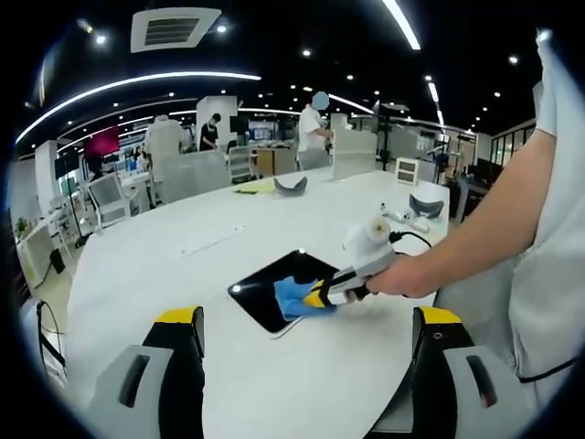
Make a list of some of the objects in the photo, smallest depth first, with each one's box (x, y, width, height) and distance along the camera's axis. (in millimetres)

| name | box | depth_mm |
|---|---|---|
| black tablet | [229, 250, 109, 84] | 377 |
| gray curved object | [410, 195, 34, 25] | 749 |
| gray curved object | [274, 177, 34, 20] | 993 |
| yellow paper | [235, 179, 39, 15] | 1166 |
| white office chair | [297, 149, 34, 22] | 1760 |
| white office chair | [228, 146, 27, 36] | 2967 |

